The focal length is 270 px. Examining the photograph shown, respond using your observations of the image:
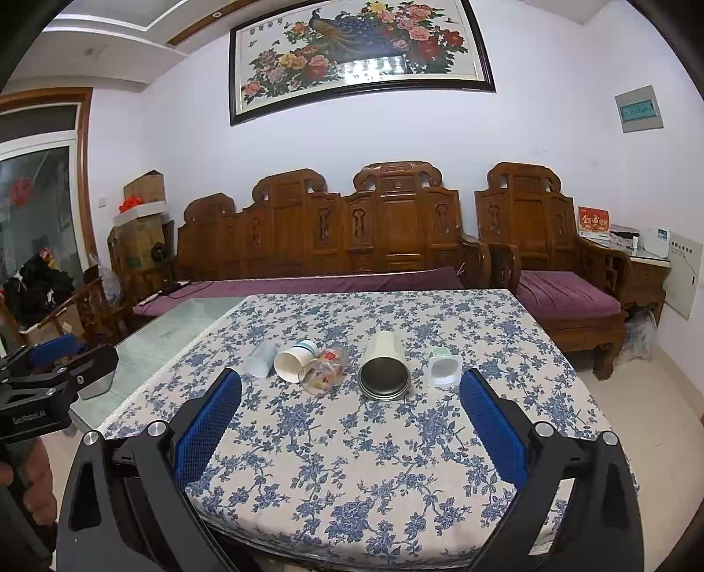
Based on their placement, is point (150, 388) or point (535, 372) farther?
point (150, 388)

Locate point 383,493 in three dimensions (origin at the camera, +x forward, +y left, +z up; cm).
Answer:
(27.7, -4.1, -25.1)

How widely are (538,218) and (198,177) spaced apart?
96.23 inches

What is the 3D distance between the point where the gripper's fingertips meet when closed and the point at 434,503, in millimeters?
270

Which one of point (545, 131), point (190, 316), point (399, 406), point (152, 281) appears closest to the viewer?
point (399, 406)

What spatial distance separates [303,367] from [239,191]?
5.550 ft

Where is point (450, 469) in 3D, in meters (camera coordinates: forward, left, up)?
(0.295, -0.135, -0.235)

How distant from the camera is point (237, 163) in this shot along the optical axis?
166.9 centimetres

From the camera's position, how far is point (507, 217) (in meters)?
1.353

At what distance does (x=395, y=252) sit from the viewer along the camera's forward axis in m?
1.543

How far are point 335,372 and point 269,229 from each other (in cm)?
144.9

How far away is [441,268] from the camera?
1.475 meters

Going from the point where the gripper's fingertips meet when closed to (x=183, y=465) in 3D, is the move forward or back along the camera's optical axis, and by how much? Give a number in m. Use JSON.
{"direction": "back", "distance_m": 0.071}

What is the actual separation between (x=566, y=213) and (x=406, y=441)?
1.691 m

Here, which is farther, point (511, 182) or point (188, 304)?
point (511, 182)

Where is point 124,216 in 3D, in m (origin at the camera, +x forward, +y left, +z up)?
(1.557, 1.840, 0.654)

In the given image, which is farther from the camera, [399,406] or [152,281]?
[152,281]

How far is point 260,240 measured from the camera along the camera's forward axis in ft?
5.702

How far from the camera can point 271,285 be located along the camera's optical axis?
1.544 metres

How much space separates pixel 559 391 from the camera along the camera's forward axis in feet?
1.225

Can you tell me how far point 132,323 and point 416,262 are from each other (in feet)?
6.656

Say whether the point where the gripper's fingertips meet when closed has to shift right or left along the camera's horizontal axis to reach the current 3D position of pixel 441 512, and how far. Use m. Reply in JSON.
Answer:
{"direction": "right", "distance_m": 0.108}

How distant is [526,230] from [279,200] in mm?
1562

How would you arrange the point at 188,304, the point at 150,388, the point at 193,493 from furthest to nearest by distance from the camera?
the point at 188,304 > the point at 150,388 > the point at 193,493

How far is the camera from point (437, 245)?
1.479 meters

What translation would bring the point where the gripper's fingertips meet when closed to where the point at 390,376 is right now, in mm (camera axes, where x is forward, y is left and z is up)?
(338, -70, -107)

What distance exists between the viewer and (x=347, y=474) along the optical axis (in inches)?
12.29
